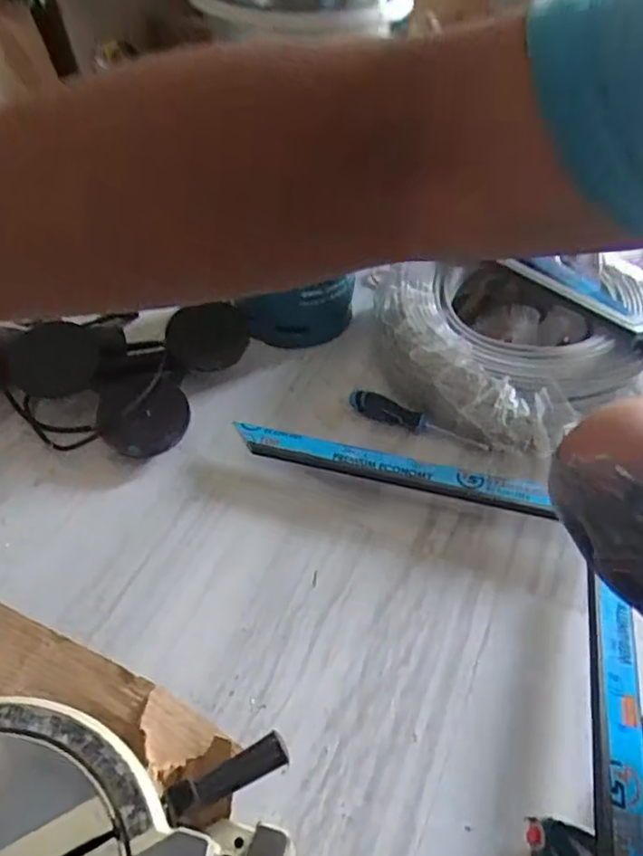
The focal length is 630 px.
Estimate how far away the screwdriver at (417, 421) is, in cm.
89.0
